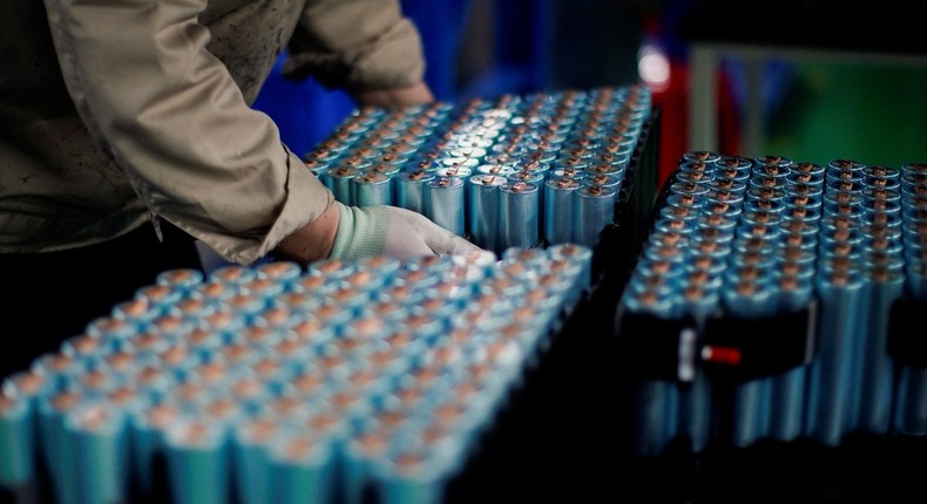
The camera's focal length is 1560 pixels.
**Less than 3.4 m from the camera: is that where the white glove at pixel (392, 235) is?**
Yes.

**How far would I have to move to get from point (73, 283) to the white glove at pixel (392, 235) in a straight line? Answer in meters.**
Best guess: 0.3 m.

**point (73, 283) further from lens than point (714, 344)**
Yes.

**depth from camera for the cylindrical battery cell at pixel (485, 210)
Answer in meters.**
1.4 m from the camera.

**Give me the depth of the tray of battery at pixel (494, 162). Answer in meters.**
The camera is 1.5 m from the tray of battery at pixel (494, 162).

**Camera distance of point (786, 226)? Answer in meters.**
The camera is 1.3 m from point (786, 226).

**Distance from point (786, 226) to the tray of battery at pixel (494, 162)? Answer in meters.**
It comes to 0.3 m.

